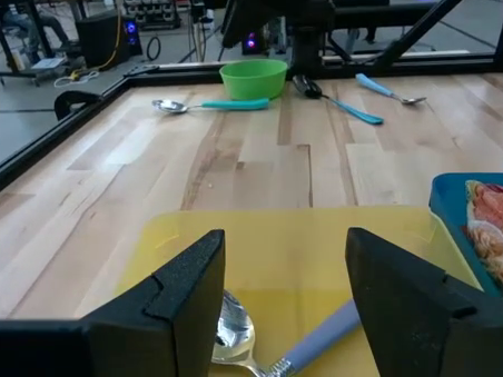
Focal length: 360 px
Distance, please: fingertips to the yellow tray @ (x=286, y=269). I need it in inches. 6.7 inches
